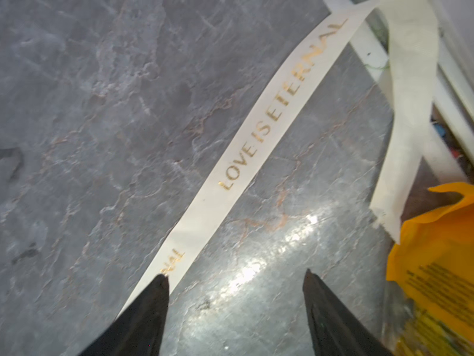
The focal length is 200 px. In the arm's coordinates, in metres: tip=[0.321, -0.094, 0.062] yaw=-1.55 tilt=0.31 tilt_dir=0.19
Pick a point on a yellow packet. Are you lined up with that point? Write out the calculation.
Yellow packet: pixel (453, 261)
Spot straight below the gripper: (237, 234)
Gap right in the picture ≈ 0.117 m
Gap up in the picture ≈ 0.003 m
Picture right, in the arm's axes = (cos(yaw), sin(yaw)) = (cos(-1.55), sin(-1.55)) = (0.021, -1.000)
Picture up, in the arm's axes = (-sin(yaw), cos(yaw)) = (1.000, 0.021)
Move = gap right × picture right + gap up × picture up = 0.117 × (0.021, -1.000) + 0.003 × (1.000, 0.021) = (0.005, -0.117) m
New position = tip + move = (0.321, -0.094) + (0.005, -0.117) = (0.326, -0.211) m
Distance to move = √(0.005² + (-0.117)²) = 0.117 m
Lined up (within 0.02 m)? 0.117 ≥ 0.02, so no
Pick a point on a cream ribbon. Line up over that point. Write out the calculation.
Cream ribbon: pixel (299, 76)
Spot straight below the gripper: (237, 234)
Gap right in the picture ≈ 0.037 m
Gap up in the picture ≈ 0.096 m
Picture right, in the arm's axes = (cos(yaw), sin(yaw)) = (cos(-1.55), sin(-1.55)) = (0.021, -1.000)
Picture up, in the arm's axes = (-sin(yaw), cos(yaw)) = (1.000, 0.021)
Move = gap right × picture right + gap up × picture up = 0.037 × (0.021, -1.000) + 0.096 × (1.000, 0.021) = (0.097, -0.035) m
New position = tip + move = (0.321, -0.094) + (0.097, -0.035) = (0.418, -0.129) m
Distance to move = √(0.097² + (-0.035)²) = 0.103 m
Lined up already (within 0.02 m)? 0.103 ≥ 0.02, so no
